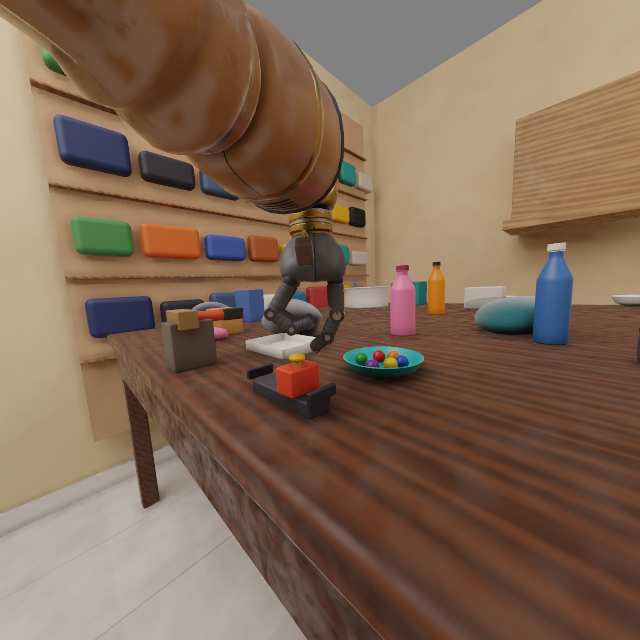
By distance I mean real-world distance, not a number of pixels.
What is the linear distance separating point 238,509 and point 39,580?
129.9cm

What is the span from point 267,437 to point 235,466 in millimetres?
43

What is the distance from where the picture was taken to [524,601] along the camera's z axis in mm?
131

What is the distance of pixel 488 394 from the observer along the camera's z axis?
1.200 ft

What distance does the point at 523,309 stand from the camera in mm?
696

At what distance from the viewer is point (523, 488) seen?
0.200 metres

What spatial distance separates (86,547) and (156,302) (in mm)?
1104

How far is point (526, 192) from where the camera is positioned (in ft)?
6.309

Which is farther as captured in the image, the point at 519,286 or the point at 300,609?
the point at 519,286

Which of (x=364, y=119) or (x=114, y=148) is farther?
(x=364, y=119)

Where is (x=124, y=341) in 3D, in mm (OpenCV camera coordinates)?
(-730, 80, 941)

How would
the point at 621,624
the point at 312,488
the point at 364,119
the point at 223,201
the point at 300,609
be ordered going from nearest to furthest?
the point at 621,624 < the point at 312,488 < the point at 300,609 < the point at 223,201 < the point at 364,119

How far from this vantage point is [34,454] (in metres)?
1.176

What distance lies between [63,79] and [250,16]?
1.733 m

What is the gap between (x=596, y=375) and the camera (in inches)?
16.33

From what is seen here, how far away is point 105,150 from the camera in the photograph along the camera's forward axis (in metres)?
1.185

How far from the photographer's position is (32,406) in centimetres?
116.3

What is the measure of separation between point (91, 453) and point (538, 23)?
160.15 inches

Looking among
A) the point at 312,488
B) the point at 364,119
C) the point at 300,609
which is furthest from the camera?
the point at 364,119

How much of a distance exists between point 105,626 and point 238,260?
165.0 centimetres

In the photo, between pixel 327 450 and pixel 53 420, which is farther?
pixel 53 420

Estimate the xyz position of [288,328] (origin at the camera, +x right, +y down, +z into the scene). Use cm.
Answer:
(-4.1, 1.1, 33.2)

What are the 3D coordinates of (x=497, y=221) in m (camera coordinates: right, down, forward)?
(1.538, -0.853, 2.184)
